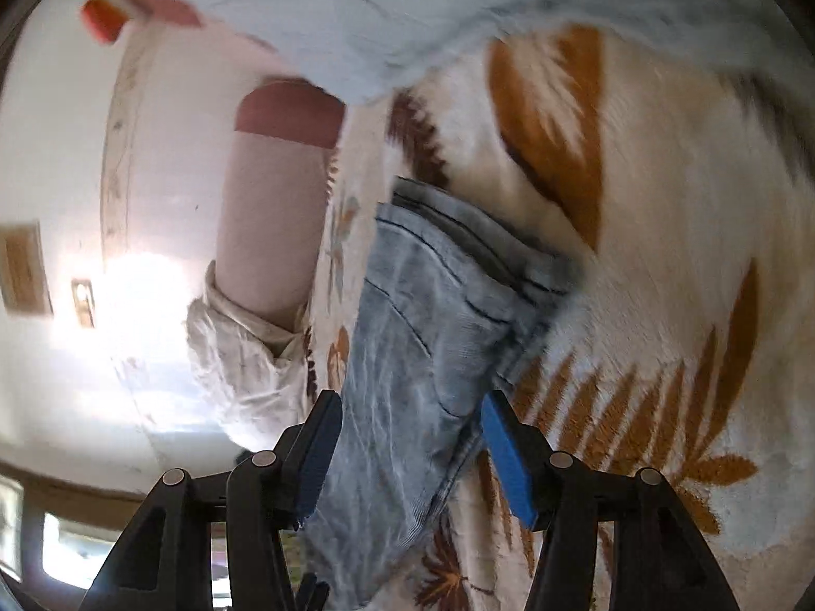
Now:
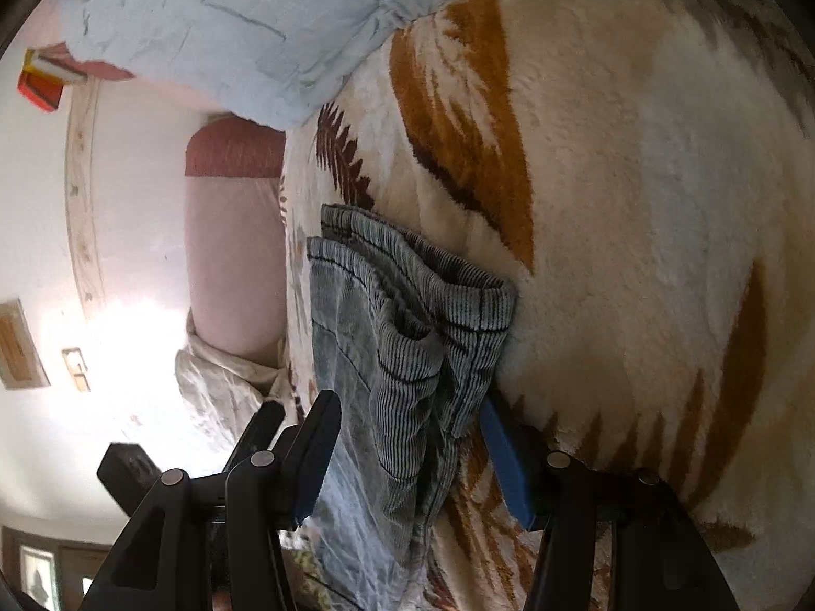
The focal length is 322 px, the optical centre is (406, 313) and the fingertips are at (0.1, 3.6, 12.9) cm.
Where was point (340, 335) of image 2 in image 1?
[396, 294]
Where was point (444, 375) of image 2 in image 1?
[511, 325]
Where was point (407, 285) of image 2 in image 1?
[482, 251]
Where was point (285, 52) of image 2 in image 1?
[381, 33]
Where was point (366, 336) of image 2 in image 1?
[426, 295]
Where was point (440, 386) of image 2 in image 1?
[509, 335]
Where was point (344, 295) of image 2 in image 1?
[409, 258]
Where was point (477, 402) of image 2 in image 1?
[535, 352]
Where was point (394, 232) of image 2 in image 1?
[473, 208]
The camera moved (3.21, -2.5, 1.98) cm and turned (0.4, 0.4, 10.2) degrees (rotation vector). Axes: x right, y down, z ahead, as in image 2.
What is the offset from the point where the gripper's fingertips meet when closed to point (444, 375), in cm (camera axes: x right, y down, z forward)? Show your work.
In image 1: (511, 325)
Lens distortion: small
Without the rotation = (511, 325) rotated by (-0.4, -0.4, -10.2) degrees = (509, 309)
Shift in y = 309 − 375 = -66 px
Pixels from centre = 309 − 313 = -4 px
Depth = (focal length × move down − pixels from centre × move ahead) ÷ shift = (322 × (-2.5) − (-4) × 1.98) ÷ (-66) = (-805 − (-7.92)) ÷ (-66) = -797.08 ÷ (-66) = 12.1 cm
Right of the camera = (x − centre x) × depth ÷ focal length = (444 − 406) × 12.1 ÷ 322 = 1.4 cm
Down from the camera = (y − centre y) × depth ÷ focal length = (375 − 313) × 12.1 ÷ 322 = 2.3 cm
From the fingertips = (right, down, depth) − fingertips = (1.4, 2.3, 12.1) − (0.1, 3.6, 12.9) = (1.3, -1.3, -0.8) cm
Is that point where the fingertips would close? maybe
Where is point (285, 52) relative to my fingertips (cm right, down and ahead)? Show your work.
In image 1: (381, 33)
Lens distortion: too large to triangulate
Depth ≈ 17.8 cm
Right of the camera ≈ -9.5 cm
Down from the camera ≈ -20.7 cm
From the fingertips = (right, down, depth) − fingertips = (-9.5, -20.7, 17.8) − (0.1, 3.6, 12.9) = (-9.6, -24.3, 4.9) cm
Is that point where the fingertips would close? no
